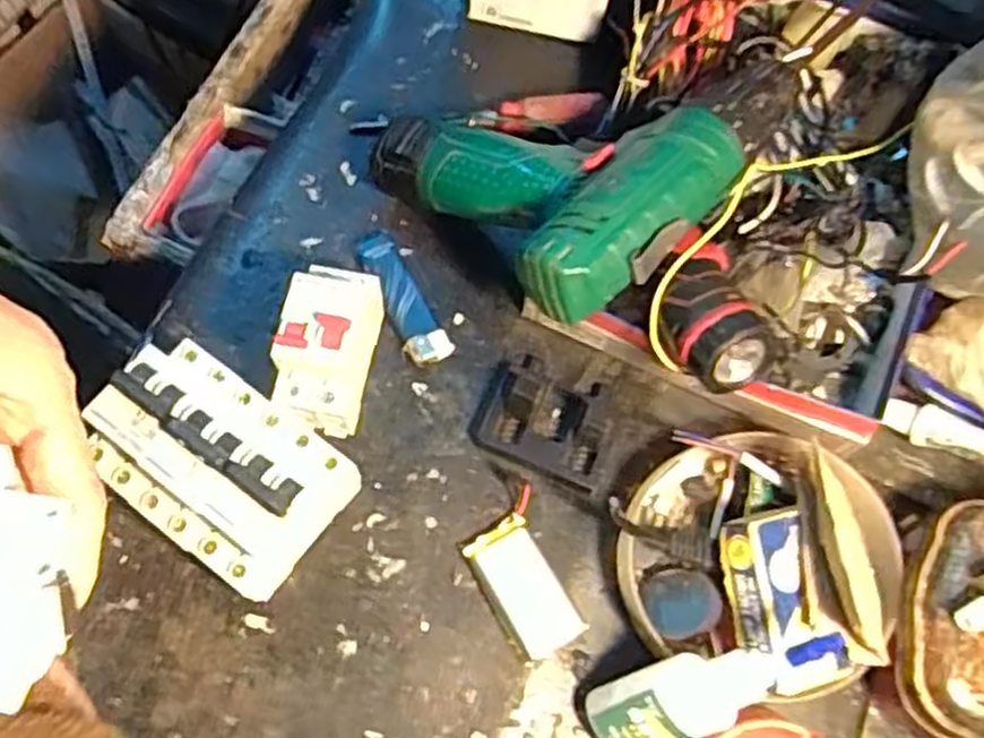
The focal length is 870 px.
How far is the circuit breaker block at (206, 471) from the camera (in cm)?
42.1
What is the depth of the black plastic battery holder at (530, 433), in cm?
46.4
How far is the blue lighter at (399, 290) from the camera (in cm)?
49.0
